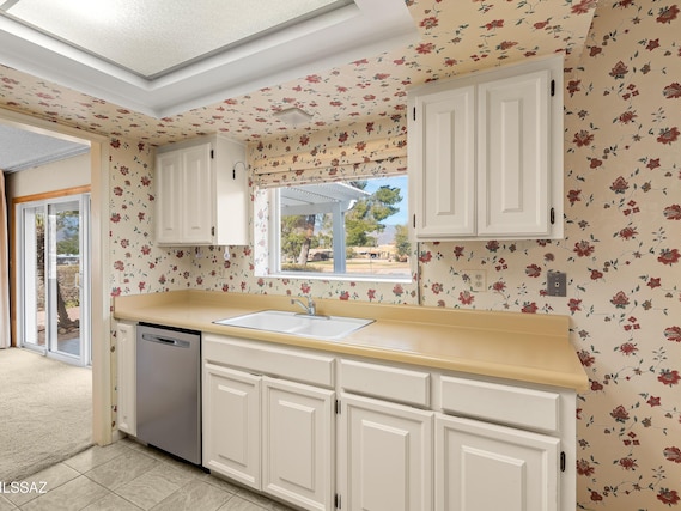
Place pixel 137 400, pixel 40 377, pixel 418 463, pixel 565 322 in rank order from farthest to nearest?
pixel 40 377 → pixel 137 400 → pixel 565 322 → pixel 418 463

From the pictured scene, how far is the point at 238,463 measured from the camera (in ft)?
6.52

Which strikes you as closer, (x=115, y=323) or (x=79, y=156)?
(x=115, y=323)

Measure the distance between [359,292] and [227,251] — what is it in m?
1.12

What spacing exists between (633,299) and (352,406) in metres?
1.32

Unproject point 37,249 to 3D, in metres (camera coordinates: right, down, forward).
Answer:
(-3.79, -0.08, 4.51)

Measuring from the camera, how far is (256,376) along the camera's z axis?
1.91 metres

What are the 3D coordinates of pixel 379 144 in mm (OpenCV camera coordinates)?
(234, -669, 2254)

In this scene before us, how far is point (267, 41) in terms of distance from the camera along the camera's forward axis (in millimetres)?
1636

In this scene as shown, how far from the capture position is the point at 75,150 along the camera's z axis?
3762 millimetres

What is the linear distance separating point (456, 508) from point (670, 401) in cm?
102

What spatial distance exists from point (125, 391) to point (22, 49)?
2.05 meters

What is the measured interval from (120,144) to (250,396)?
1996mm

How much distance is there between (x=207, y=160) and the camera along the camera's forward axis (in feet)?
8.36

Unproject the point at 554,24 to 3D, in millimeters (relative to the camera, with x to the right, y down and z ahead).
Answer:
(770, -834, 1379)

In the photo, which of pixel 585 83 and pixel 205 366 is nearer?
pixel 585 83

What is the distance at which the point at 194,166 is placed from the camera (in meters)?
2.61

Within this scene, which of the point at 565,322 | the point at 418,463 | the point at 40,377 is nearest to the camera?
the point at 418,463

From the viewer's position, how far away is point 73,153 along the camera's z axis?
152 inches

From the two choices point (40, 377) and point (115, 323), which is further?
point (40, 377)

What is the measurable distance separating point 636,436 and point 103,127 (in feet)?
11.0

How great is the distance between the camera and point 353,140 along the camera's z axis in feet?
7.77

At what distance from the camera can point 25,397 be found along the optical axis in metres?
3.15
